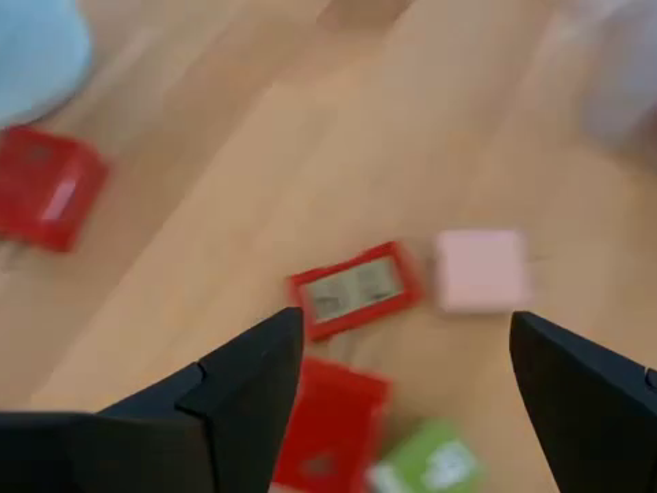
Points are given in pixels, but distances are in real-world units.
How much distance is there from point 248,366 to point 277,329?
0.018 m

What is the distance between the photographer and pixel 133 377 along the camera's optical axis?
22.5 cm

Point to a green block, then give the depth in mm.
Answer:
(426, 459), 184 mm

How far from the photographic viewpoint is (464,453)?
7.31 inches

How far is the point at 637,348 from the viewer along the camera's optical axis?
230 mm

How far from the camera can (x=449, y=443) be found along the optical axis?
0.612 ft

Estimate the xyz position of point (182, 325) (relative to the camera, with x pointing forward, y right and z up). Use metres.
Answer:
(0.234, -0.075, -0.041)

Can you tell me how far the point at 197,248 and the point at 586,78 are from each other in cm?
27.9

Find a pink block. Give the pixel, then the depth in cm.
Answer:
(482, 269), 21.9 cm

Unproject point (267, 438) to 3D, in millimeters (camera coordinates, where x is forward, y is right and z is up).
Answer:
(82, -11, -36)

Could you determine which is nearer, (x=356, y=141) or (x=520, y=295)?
(x=520, y=295)

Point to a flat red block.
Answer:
(356, 289)

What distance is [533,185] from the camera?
10.36 inches

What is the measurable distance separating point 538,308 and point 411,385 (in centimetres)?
8.4

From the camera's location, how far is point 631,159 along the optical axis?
0.270 metres

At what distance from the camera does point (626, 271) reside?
244 mm

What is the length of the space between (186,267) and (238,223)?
3.6cm

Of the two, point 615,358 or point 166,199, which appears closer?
point 615,358

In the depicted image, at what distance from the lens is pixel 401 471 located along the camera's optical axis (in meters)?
0.182

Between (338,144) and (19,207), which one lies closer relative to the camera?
(19,207)
